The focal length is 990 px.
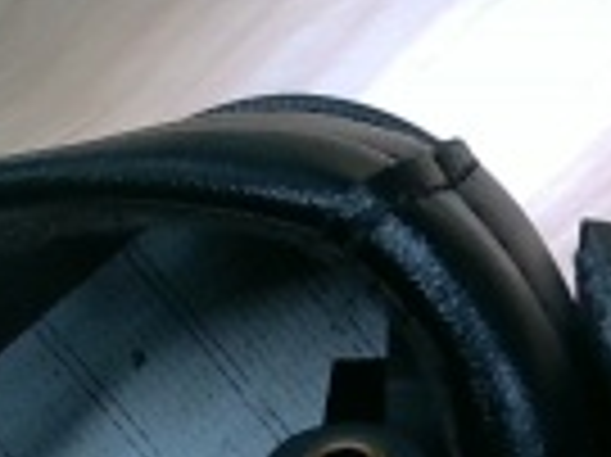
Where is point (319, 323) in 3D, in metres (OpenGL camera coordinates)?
(0.002, -0.015, -0.153)

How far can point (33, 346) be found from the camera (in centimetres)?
16.7

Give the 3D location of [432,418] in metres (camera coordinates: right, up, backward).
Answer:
(0.011, -0.017, -0.085)

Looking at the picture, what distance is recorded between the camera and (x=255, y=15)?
23.7 centimetres

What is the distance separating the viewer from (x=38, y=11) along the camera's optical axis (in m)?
0.24

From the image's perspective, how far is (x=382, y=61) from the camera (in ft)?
0.76

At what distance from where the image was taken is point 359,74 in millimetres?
231

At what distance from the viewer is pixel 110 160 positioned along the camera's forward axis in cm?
9.2

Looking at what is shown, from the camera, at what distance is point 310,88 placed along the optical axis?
231 millimetres

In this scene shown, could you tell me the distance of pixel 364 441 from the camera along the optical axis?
0.254ft

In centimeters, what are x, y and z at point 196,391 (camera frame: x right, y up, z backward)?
(-1.7, -2.7, -16.4)

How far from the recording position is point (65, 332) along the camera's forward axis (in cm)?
16.5
